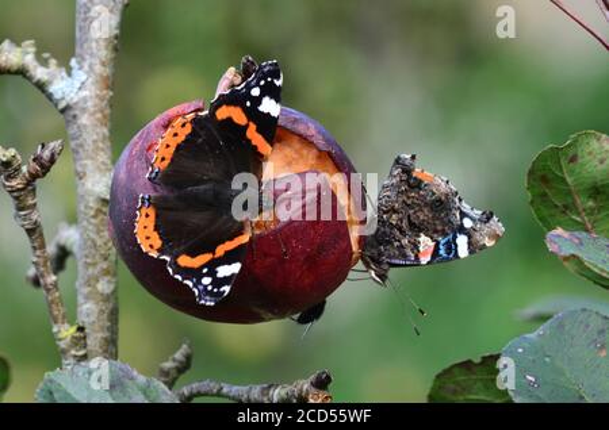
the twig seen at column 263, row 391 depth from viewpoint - 38.1 centimetres
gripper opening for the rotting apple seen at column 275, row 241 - 6.1 centimetres
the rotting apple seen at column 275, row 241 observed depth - 36.2 centimetres
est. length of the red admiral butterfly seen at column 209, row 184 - 5.5 centimetres
